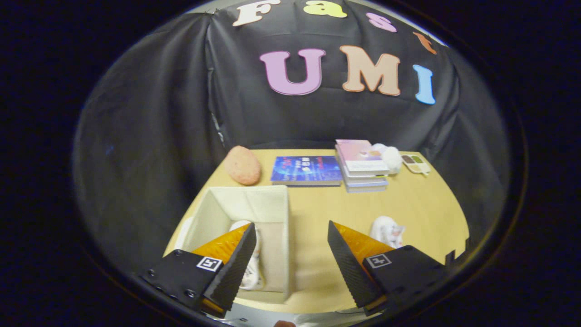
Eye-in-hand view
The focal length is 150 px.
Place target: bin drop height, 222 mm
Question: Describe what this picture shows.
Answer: A two-fingered gripper reaches over a light wooden table holding an open bin, books and small objects, with a black cloth and colorful letters behind it.

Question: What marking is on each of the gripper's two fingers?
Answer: Each finger has a small black and white square marker on it.

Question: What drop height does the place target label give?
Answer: The label gives a drop height of 222 mm.

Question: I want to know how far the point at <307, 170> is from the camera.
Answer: about 21.3 in

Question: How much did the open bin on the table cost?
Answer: Can't tell from the photo.

